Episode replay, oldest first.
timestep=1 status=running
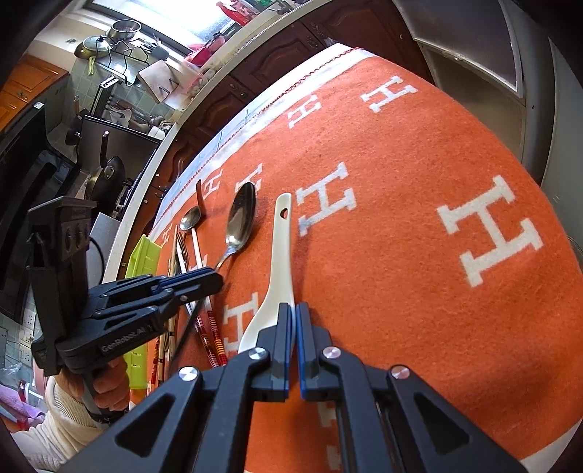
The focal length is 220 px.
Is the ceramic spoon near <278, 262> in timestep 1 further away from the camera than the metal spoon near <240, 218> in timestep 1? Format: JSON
{"answer": false}
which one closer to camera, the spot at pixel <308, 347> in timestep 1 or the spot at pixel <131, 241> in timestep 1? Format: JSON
{"answer": "spot at pixel <308, 347> in timestep 1"}
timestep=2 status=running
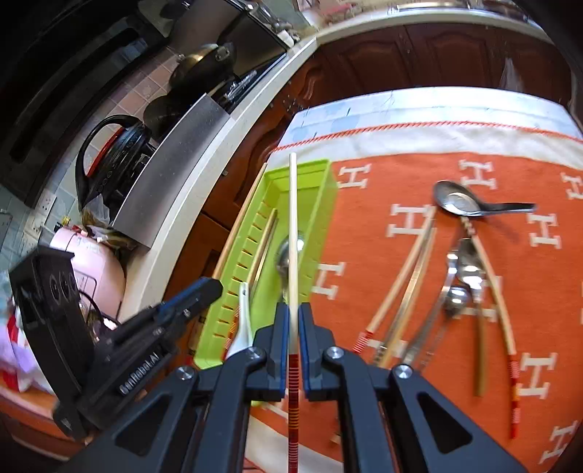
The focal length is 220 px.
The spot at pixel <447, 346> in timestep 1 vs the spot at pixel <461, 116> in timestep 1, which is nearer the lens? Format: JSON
{"answer": "spot at pixel <447, 346> in timestep 1"}
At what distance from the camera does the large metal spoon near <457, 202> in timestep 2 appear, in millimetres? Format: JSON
{"answer_mm": 189}
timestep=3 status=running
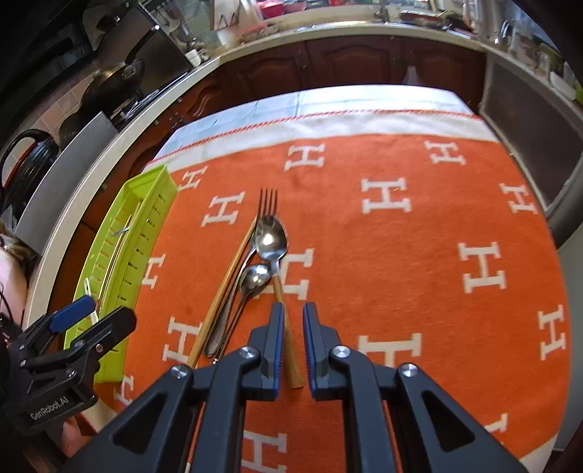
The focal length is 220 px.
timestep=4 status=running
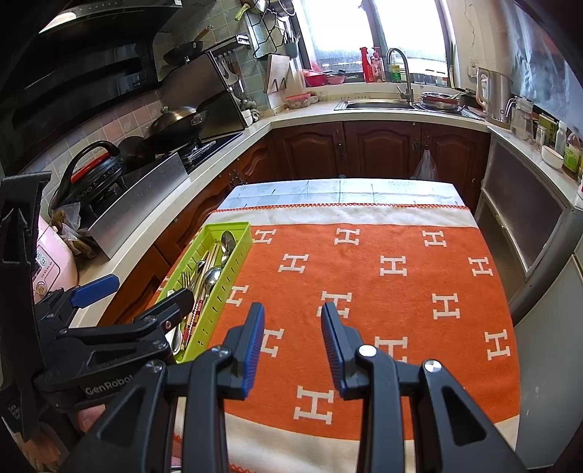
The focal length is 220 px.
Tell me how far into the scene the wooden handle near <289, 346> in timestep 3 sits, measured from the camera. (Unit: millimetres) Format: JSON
{"answer_mm": 150}
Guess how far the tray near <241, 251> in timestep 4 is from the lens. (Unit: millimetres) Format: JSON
{"answer_mm": 413}
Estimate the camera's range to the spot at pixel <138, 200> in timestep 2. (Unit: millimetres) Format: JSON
{"answer_mm": 325}
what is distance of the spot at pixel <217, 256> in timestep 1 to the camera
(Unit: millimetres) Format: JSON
{"answer_mm": 222}
